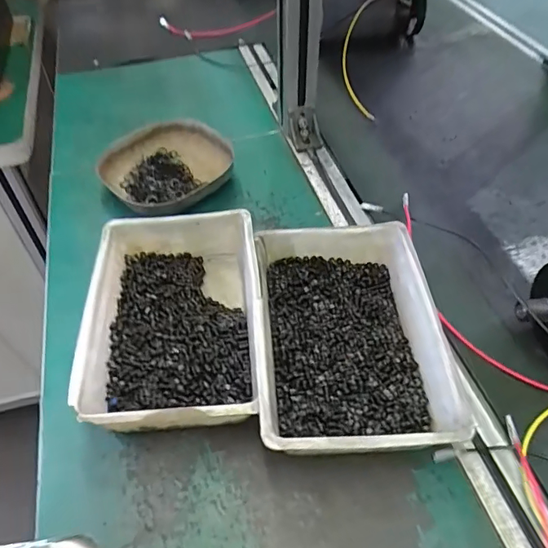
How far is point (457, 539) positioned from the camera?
1.018ft

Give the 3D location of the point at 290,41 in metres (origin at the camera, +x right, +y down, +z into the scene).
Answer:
(0.018, -0.257, 0.517)

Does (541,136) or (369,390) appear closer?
(369,390)

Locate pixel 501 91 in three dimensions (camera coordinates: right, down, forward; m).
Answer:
(0.326, -0.260, 0.670)

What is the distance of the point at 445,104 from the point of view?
0.650 metres

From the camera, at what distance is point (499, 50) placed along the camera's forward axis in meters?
0.739

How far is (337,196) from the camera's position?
0.533 m

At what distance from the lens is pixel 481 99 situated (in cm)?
65.8

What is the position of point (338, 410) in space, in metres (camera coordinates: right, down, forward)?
(0.048, 0.103, 0.352)

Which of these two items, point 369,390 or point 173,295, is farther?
point 173,295

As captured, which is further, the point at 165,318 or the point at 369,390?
the point at 165,318

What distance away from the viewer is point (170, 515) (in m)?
0.325

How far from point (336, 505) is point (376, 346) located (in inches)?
5.02

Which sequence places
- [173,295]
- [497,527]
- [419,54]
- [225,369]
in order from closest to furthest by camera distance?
[497,527]
[225,369]
[173,295]
[419,54]

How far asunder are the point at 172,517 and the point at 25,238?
1.809 ft

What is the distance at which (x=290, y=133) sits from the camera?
0.598 metres

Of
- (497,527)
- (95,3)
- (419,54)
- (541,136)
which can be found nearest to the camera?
(497,527)

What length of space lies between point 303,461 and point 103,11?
922mm

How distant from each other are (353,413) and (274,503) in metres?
0.085

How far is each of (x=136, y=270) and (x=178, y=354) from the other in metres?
0.106

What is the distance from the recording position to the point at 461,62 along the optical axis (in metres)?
0.726

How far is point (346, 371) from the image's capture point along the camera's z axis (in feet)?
1.220

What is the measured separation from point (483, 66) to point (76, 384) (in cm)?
71.8
